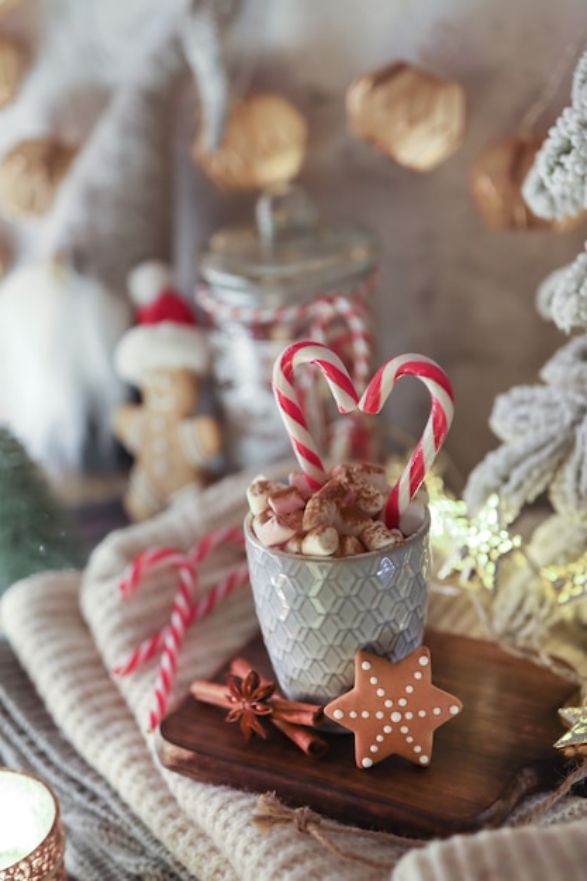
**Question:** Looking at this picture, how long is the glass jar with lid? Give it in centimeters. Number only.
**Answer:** 17.1

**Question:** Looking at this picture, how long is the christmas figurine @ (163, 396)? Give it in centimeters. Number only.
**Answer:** 15.7

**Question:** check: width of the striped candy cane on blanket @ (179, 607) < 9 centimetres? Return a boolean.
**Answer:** true

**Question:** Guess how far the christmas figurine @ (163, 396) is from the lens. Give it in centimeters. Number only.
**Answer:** 103.8

